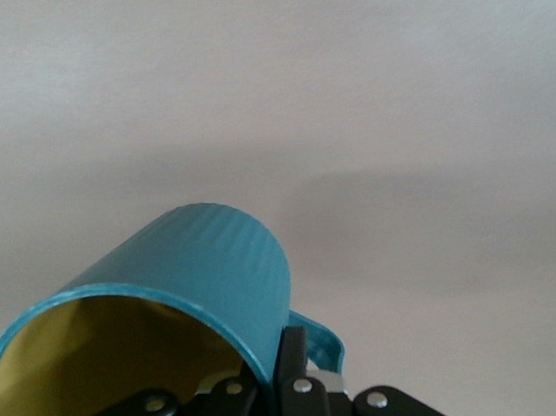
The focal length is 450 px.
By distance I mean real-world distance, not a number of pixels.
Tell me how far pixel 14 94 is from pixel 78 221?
94 millimetres

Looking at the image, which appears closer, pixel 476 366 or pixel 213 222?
pixel 213 222

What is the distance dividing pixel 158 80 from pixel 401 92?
0.504ft

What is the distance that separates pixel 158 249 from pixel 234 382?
4.8cm

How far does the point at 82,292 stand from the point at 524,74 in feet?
0.85

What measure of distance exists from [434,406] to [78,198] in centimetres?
29.1

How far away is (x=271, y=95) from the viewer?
0.923 ft

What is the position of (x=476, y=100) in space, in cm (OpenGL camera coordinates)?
(12.1, 6.6, -26.4)

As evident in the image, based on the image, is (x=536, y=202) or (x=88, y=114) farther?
(x=88, y=114)

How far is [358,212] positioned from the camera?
29.4 cm

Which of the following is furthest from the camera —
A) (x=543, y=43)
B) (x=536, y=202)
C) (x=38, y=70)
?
(x=38, y=70)

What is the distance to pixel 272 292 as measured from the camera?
0.526 ft

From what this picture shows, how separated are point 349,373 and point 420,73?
0.21 metres

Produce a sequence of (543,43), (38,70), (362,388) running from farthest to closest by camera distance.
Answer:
(362,388) > (38,70) > (543,43)

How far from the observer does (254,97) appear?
28.3 cm

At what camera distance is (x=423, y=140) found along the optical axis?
0.28 metres

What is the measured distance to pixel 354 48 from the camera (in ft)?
0.87

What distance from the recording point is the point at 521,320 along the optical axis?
0.30 meters

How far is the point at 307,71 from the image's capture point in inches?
10.79

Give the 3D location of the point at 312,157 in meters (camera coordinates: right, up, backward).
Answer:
(0.022, 0.033, -0.288)

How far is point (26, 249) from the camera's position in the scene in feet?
1.11

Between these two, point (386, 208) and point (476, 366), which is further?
point (476, 366)

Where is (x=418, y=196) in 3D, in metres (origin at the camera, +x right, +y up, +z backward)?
(0.091, 0.007, -0.286)
